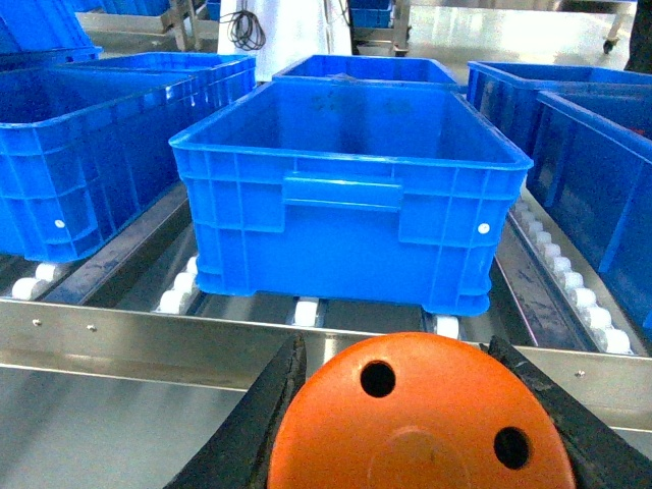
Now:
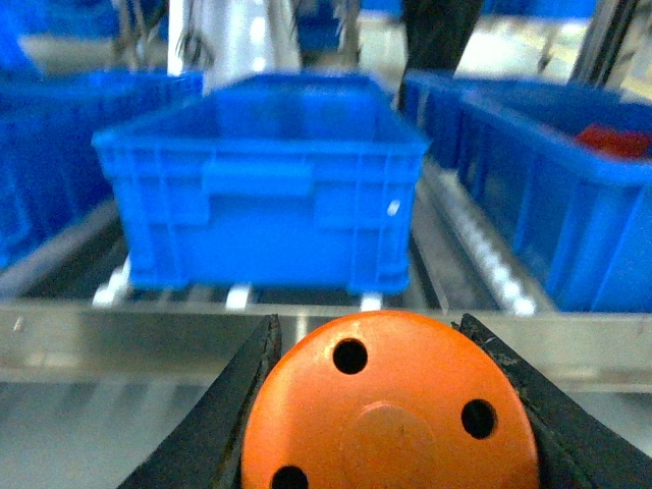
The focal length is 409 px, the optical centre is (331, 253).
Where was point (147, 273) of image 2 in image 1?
[215, 277]
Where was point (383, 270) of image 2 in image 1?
[464, 291]
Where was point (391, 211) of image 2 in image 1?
[483, 229]
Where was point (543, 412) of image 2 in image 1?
on the gripper
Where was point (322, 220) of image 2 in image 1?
[405, 235]
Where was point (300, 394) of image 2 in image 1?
moved
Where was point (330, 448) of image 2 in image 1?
moved
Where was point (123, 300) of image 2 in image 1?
[190, 303]
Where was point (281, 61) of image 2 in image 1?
[334, 41]
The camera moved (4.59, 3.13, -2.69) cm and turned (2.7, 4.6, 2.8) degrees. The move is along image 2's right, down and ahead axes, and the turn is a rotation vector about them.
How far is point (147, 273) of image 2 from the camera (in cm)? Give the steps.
In image 1: (215, 277)
Lens distortion: small
With the camera's turn undone = (215, 277) rotated by (-2.7, -4.6, -2.8) degrees = (180, 304)
Disparity in x = 180 − 147 = 33 px
Pixels from centre = 180 − 331 = -151 px
Depth = (focal length × move right − pixels from centre × move ahead) / disparity = (409 × 4.59 − (-151) × (-2.69)) / 33 = (1877.31 − 406.19) / 33 = 1471.12 / 33 = 44.6 cm
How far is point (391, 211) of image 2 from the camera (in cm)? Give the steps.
In image 1: (483, 229)
Lens distortion: small
With the camera's turn undone = (483, 229) rotated by (-2.7, -4.6, -2.8) degrees = (446, 242)
Disparity in x = 446 − 391 = 55 px
Pixels from centre = 446 − 331 = 115 px
Depth = (focal length × move right − pixels from centre × move ahead) / disparity = (409 × 4.59 − 115 × (-2.69)) / 55 = (1877.31 − (-309.35)) / 55 = 2186.66 / 55 = 39.8 cm
